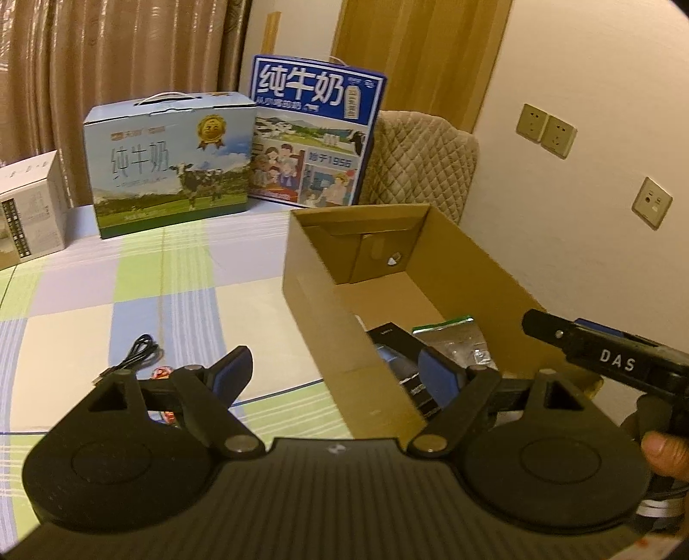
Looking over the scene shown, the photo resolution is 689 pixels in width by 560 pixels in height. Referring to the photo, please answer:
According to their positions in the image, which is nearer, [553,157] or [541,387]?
[541,387]

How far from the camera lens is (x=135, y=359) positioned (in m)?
0.293

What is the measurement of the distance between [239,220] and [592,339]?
21.15 inches

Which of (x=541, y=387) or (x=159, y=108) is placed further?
(x=159, y=108)

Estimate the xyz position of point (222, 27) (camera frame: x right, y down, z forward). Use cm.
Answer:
(-45.1, -97.7, 93.7)

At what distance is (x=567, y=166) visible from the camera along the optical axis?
619 mm

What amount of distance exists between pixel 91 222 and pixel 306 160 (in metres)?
0.423

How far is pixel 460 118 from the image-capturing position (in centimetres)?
79.2

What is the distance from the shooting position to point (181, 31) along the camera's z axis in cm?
89.5

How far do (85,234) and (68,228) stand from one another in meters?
0.052

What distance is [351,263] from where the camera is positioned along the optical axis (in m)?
0.452

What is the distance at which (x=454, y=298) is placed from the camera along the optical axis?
1.429 feet

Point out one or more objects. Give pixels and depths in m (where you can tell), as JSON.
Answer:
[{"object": "black product box", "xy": [396, 349], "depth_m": 0.301}, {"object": "open cardboard box", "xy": [331, 318], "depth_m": 0.291}, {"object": "black cable", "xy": [133, 355]}, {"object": "small white box", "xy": [30, 206]}, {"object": "small red toy car", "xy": [161, 372]}]

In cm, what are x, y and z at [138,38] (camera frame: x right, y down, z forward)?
(-80.0, -94.8, 84.5)

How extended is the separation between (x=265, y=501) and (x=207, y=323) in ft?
1.187

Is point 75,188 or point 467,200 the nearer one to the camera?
point 467,200

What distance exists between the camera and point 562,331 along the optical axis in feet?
0.566

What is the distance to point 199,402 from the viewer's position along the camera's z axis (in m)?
0.075
